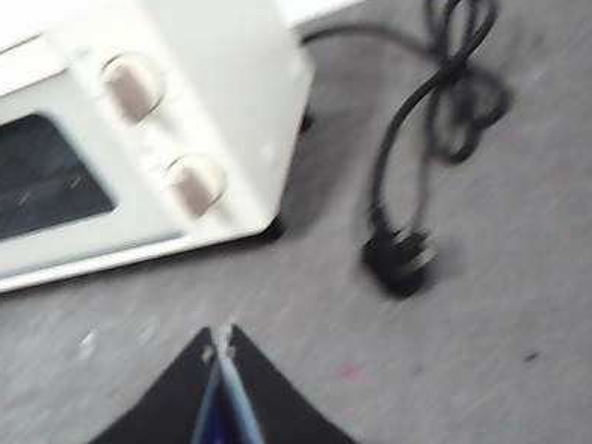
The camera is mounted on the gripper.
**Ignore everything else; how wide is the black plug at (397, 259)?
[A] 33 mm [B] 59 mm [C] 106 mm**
A

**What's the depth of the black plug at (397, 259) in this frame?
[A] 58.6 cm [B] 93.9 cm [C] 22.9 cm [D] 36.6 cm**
D

